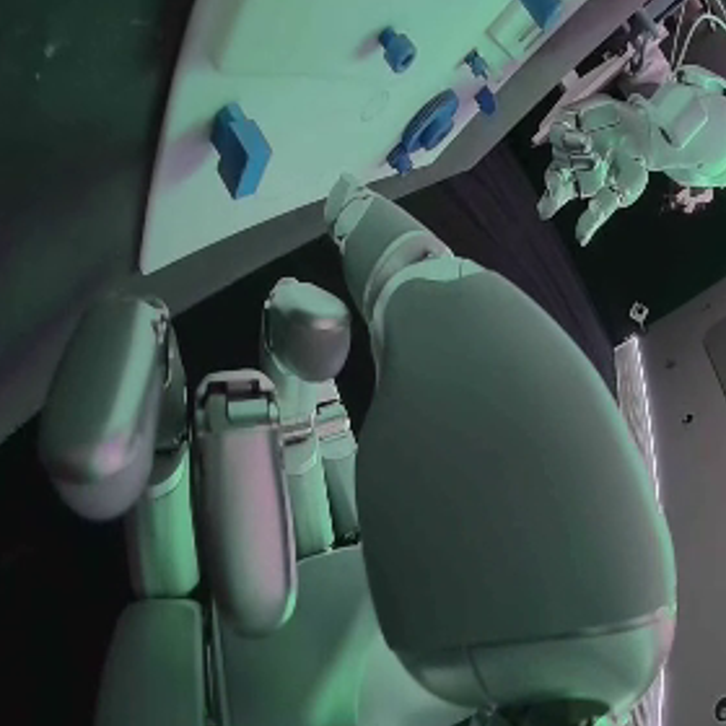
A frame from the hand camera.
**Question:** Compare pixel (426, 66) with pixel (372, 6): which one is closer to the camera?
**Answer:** pixel (372, 6)

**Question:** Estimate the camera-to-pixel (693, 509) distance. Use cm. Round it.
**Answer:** 125

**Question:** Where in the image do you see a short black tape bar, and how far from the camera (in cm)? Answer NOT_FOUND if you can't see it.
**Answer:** NOT_FOUND

